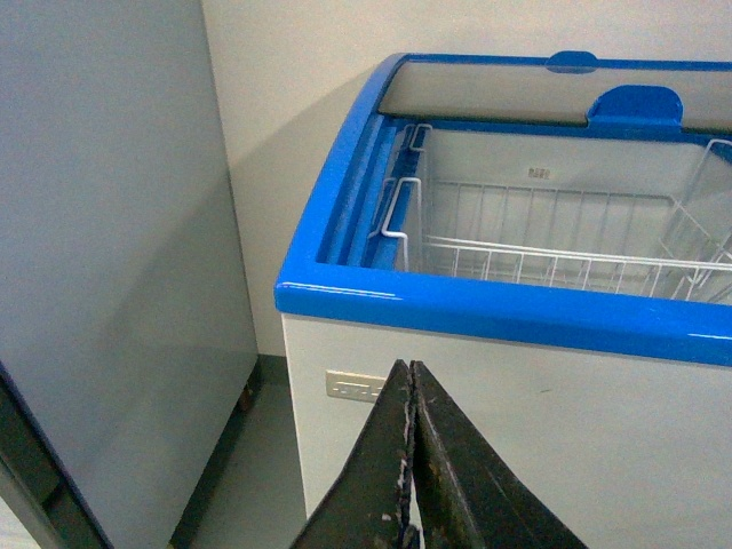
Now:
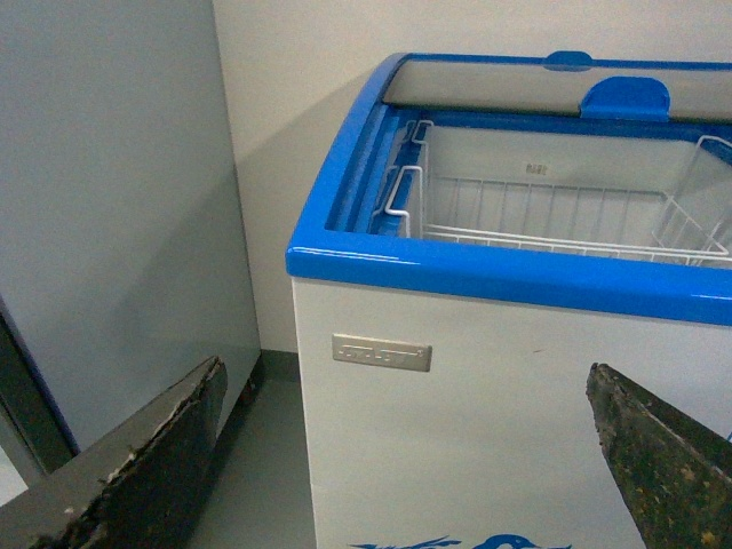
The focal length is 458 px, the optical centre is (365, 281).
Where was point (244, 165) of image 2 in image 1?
[238, 169]
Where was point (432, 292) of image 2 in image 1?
[431, 330]
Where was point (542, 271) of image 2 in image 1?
[549, 311]
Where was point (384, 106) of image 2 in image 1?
[381, 117]
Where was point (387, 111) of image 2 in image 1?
[383, 121]
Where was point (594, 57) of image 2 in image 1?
[599, 57]
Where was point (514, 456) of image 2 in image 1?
hidden
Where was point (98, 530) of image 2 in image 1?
on the gripper
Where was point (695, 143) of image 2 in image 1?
[705, 147]
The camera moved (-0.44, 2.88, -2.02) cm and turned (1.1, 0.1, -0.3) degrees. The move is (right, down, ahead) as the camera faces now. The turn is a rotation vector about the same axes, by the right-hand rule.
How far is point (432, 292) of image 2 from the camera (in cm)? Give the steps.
Match in image 1: (431, 330)
Lens distortion: small
With the camera's turn undone = (431, 330) rotated by (-1.1, -0.1, 0.3) degrees = (430, 339)
Disparity in y = 339 - 292 = 47 px
Pixels from centre = 339 - 281 = 58 px
Depth = (focal length × move down - pixels from centre × move ahead) / disparity = (458 × 2.88 - 58 × (-2.02)) / 47 = (1319.04 - (-117.16)) / 47 = 1436.2 / 47 = 30.6 cm
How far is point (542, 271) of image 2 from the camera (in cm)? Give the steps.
Match in image 1: (549, 311)
Lens distortion: small
With the camera's turn undone = (549, 311) rotated by (-1.1, -0.1, 0.3) degrees = (548, 321)
Disparity in y = 321 - 271 = 50 px
Pixels from centre = 321 - 281 = 40 px
Depth = (focal length × move down - pixels from centre × move ahead) / disparity = (458 × 2.88 - 40 × (-2.02)) / 50 = (1319.04 - (-80.8)) / 50 = 1399.84 / 50 = 28.0 cm
